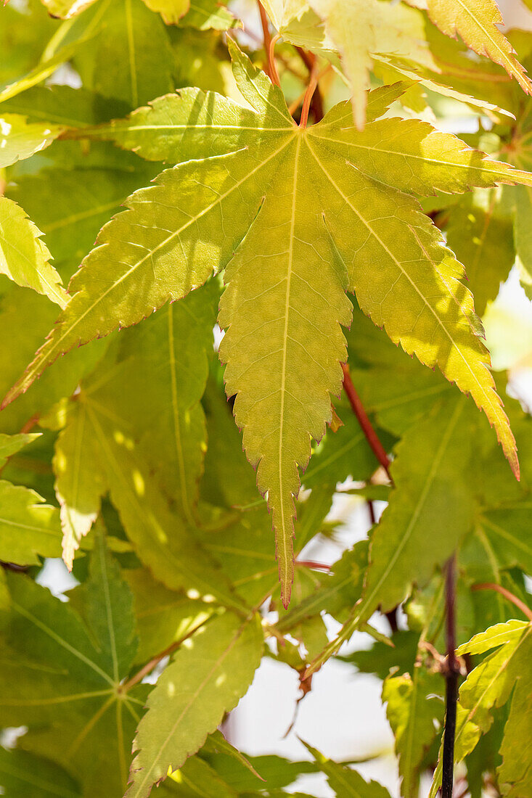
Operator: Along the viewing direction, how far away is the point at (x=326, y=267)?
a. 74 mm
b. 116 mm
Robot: b
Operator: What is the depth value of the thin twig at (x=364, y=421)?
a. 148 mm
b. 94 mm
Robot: a
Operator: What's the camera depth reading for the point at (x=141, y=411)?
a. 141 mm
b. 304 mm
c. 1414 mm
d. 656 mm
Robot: a
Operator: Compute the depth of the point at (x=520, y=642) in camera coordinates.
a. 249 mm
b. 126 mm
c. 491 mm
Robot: b
